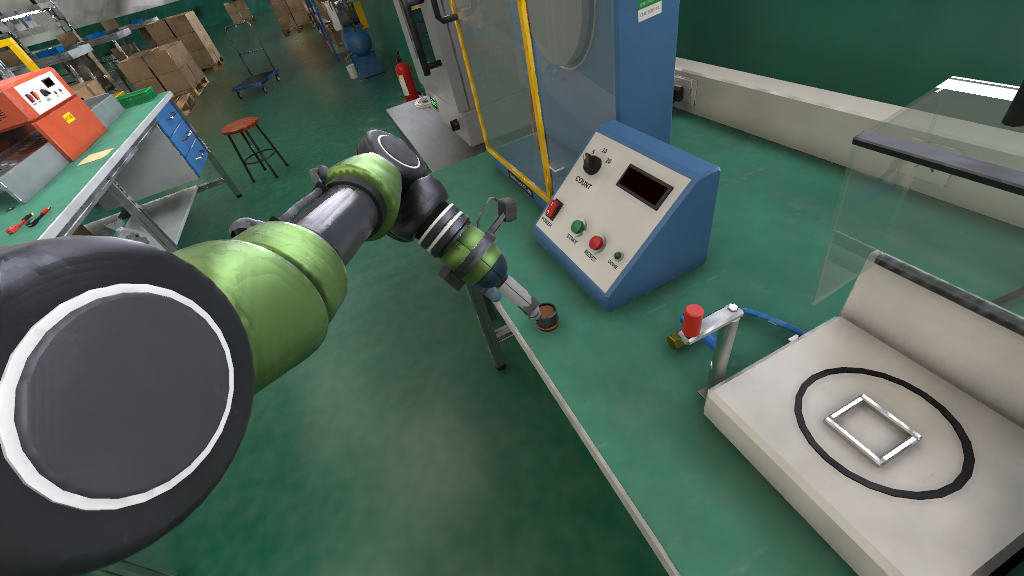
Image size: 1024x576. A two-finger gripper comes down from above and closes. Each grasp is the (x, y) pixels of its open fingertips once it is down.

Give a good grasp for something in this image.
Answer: [[835, 390], [921, 471]]

